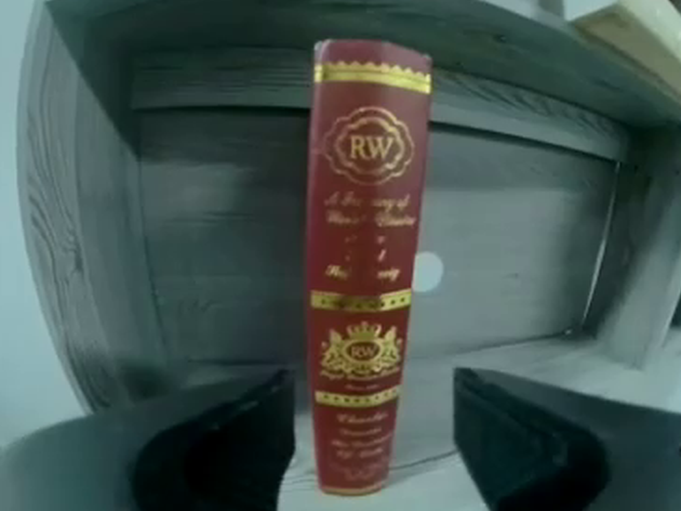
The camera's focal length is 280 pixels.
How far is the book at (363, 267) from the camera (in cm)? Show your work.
True size ≈ 4.7 cm
Edge pixels: (305, 263), (411, 271)
Size in pixels = √((411 − 305)² + (271 − 263)²) = 106 px
Depth = focal length × true size / size in pixels = 280 × 4.7 / 106 = 12.4 cm
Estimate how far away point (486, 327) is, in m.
0.351
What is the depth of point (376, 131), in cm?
10.5
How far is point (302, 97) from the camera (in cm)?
22.6
